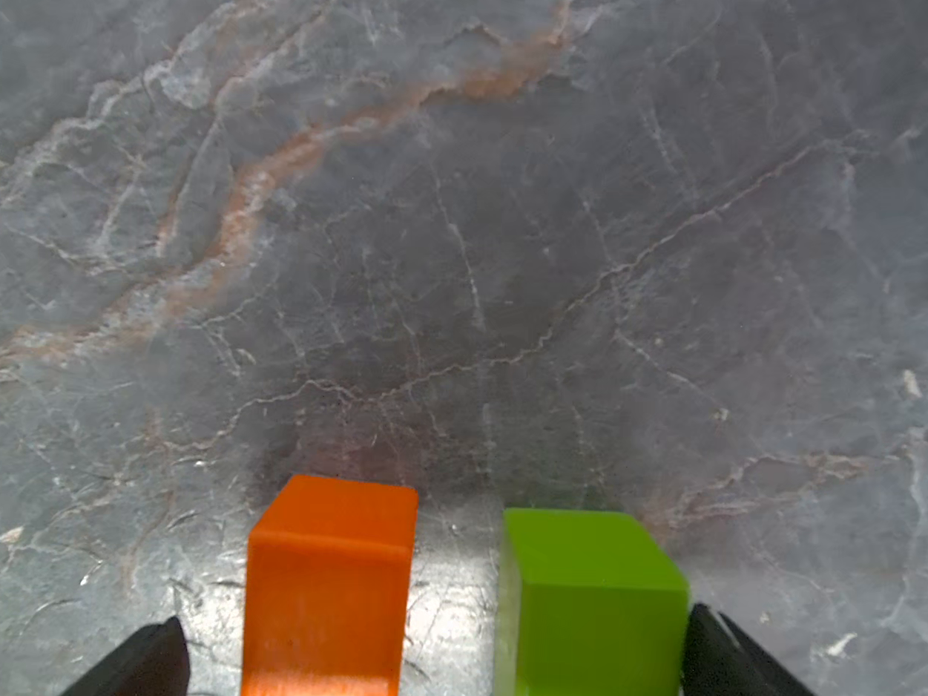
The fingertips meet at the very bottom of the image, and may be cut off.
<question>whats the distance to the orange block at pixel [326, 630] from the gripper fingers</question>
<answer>About 2.4 centimetres</answer>
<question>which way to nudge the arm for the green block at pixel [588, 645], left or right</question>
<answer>Right</answer>
